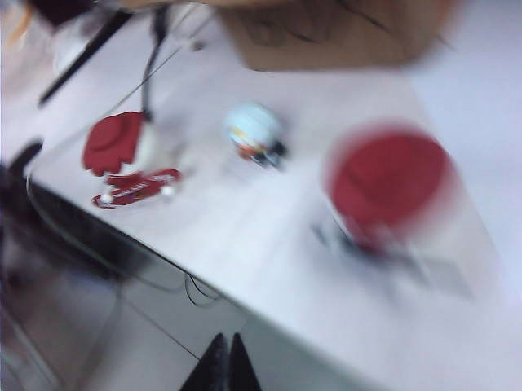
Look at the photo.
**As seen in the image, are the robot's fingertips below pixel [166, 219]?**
Yes.

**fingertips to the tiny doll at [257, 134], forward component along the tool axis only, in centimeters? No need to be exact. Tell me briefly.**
About 20 centimetres.

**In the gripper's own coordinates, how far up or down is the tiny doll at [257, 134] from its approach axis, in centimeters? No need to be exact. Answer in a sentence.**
Shift 3 centimetres down.

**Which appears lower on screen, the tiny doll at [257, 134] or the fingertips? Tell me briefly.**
In the image, the fingertips appear lower than the tiny doll at [257, 134].

